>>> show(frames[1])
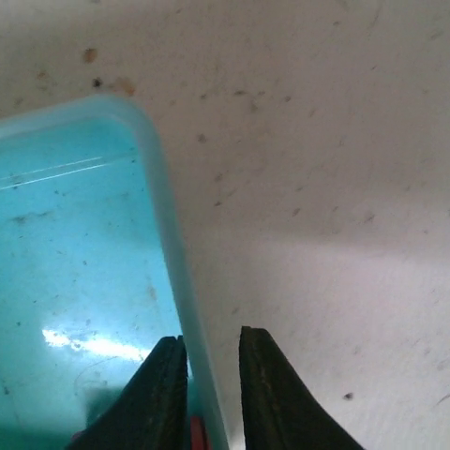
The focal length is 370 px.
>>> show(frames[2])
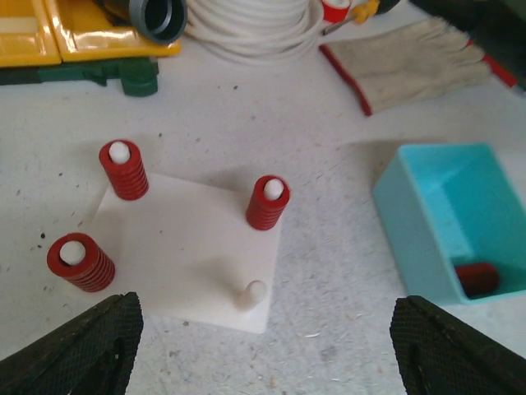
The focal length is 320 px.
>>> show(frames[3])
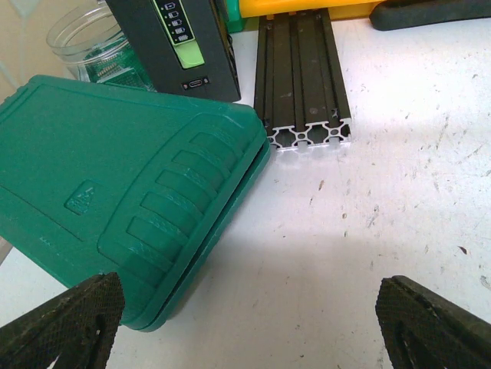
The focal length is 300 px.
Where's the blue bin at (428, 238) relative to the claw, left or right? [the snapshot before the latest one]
right
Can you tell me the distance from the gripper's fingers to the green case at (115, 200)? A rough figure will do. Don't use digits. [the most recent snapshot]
eighty-six millimetres
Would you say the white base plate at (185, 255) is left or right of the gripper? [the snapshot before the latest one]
left
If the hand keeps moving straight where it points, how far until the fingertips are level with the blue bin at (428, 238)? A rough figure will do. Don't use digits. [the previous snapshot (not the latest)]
one hundred sixty-three millimetres
